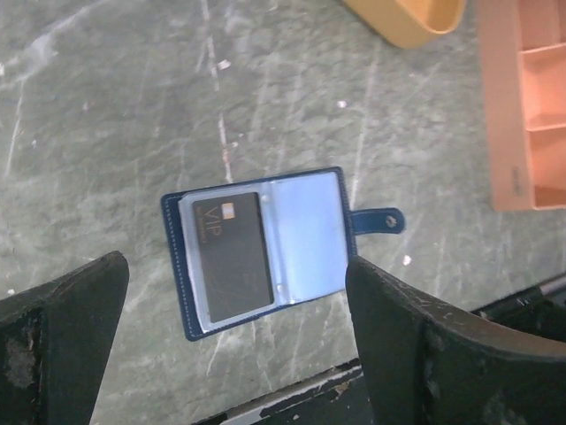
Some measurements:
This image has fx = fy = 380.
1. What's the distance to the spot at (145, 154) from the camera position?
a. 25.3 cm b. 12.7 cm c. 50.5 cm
a. 25.3 cm
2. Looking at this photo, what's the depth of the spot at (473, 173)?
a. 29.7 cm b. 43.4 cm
b. 43.4 cm
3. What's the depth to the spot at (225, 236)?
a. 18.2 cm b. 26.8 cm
b. 26.8 cm
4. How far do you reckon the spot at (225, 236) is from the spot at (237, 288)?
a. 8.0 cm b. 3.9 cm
b. 3.9 cm
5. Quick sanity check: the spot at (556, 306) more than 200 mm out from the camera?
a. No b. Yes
b. Yes
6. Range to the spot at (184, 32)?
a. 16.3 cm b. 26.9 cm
b. 26.9 cm
